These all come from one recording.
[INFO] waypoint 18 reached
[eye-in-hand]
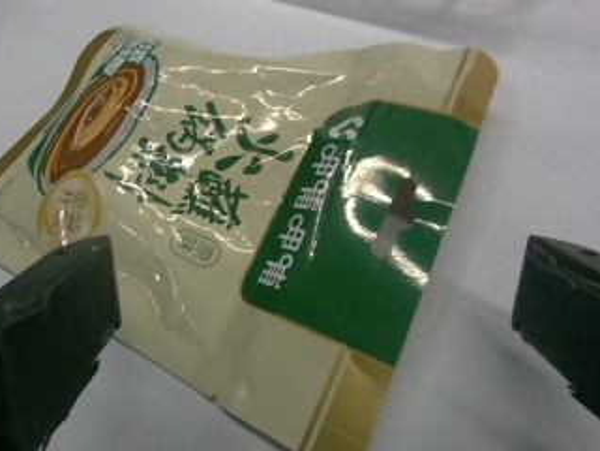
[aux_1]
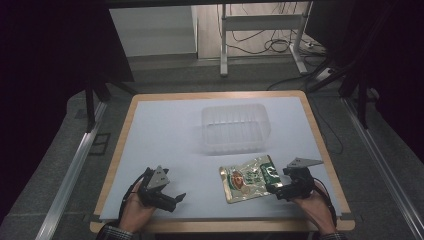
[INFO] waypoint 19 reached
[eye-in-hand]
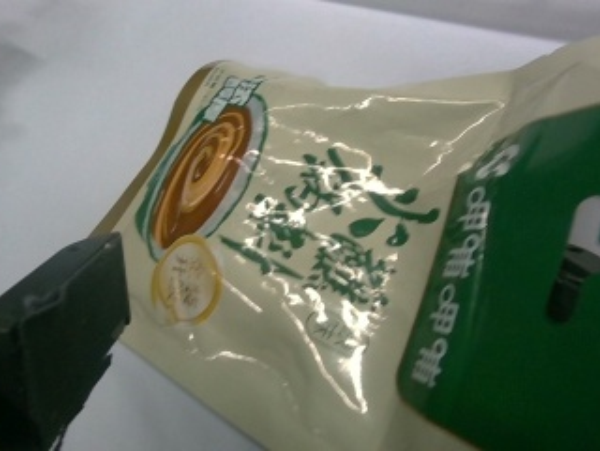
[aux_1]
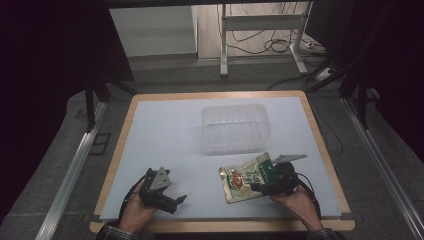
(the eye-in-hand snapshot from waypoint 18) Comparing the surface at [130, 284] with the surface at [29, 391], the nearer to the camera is the surface at [29, 391].
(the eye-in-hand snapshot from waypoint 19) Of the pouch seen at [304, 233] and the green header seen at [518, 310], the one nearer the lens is the green header.
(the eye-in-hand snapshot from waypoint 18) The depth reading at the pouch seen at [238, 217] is 5.2 in.
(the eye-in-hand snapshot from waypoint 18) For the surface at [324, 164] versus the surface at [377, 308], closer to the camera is the surface at [377, 308].
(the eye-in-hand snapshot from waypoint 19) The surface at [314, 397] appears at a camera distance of 4.5 in.
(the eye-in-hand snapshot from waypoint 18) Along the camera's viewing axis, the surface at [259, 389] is 4.1 in out.
